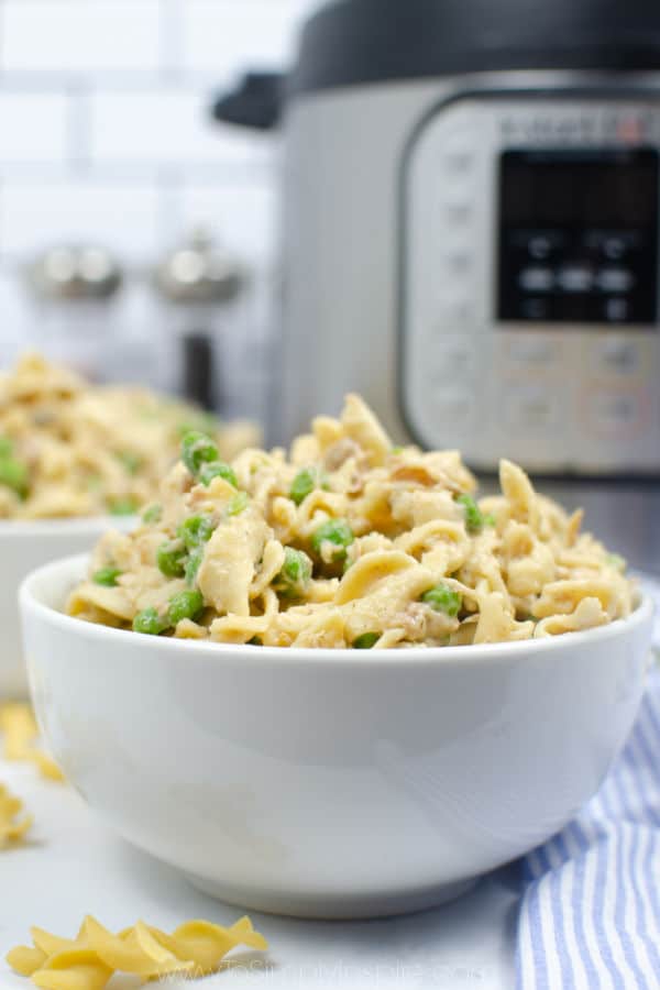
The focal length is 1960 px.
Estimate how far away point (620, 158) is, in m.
0.730
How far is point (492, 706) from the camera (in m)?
0.496
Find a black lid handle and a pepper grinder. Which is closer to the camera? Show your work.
Black lid handle: pixel (252, 101), depth ≈ 87.6 cm
Pepper grinder: pixel (199, 311), depth ≈ 107.8 cm
Depths: 87.6 < 107.8
Closer to the camera: black lid handle
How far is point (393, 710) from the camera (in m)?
0.490
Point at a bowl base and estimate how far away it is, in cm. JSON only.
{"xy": [333, 901], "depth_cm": 51.3}
